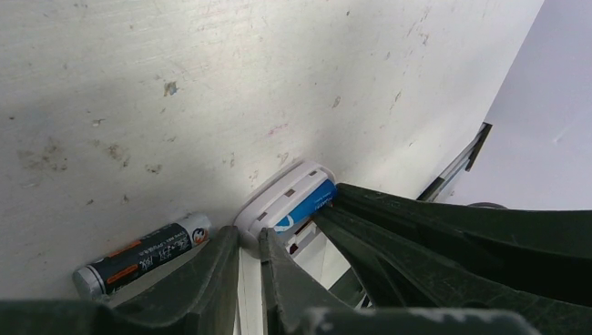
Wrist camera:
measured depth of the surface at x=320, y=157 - 190 millimeters.
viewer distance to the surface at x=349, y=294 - 396 millimeters.
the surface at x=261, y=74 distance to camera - 124 millimeters.
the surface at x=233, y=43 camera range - 107 millimeters.
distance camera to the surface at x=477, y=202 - 740 millimeters.
